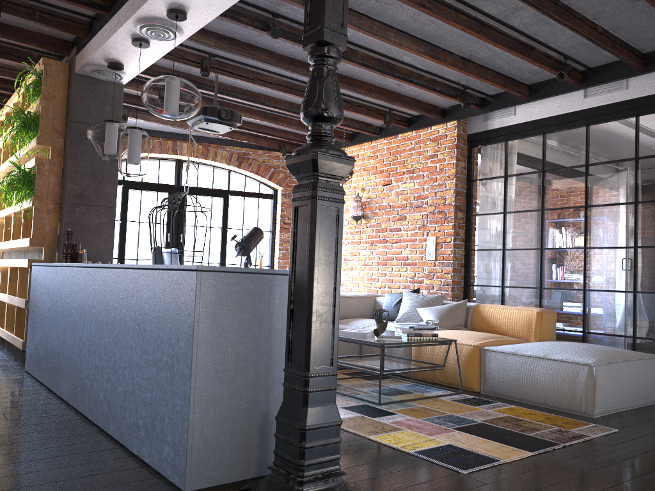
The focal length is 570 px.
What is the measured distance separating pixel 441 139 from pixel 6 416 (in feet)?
15.9

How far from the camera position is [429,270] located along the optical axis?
6240 mm

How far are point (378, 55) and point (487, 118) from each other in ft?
5.67

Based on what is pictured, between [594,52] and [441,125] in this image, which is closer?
[594,52]

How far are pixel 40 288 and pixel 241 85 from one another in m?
2.78

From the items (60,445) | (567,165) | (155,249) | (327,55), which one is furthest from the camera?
(155,249)

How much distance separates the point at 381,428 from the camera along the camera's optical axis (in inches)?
122

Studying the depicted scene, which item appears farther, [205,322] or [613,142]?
[613,142]

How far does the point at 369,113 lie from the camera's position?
6188mm

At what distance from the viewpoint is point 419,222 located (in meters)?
6.40

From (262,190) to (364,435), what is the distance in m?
43.7

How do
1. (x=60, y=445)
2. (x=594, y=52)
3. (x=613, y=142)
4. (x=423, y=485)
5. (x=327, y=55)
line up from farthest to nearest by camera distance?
(x=613, y=142) > (x=594, y=52) > (x=60, y=445) > (x=423, y=485) > (x=327, y=55)

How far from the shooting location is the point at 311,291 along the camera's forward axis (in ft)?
6.64

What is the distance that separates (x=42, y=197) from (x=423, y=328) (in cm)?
322

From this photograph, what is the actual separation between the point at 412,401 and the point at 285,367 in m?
1.97

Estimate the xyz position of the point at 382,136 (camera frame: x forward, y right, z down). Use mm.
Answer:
(6911, 674, -1374)

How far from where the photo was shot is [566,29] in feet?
13.8

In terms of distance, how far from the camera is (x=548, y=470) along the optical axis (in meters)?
2.52

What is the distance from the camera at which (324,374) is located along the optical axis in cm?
204

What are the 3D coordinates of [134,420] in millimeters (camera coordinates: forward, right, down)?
(2494, -848, 753)

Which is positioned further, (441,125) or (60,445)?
(441,125)

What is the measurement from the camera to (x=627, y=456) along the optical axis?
280cm

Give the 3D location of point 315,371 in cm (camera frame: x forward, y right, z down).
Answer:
(202, -4, 43)
